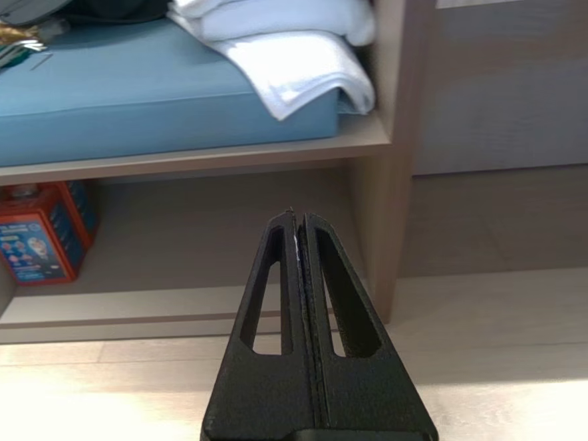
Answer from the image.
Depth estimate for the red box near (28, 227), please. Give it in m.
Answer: about 0.86 metres
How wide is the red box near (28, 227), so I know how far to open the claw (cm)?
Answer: about 16 centimetres
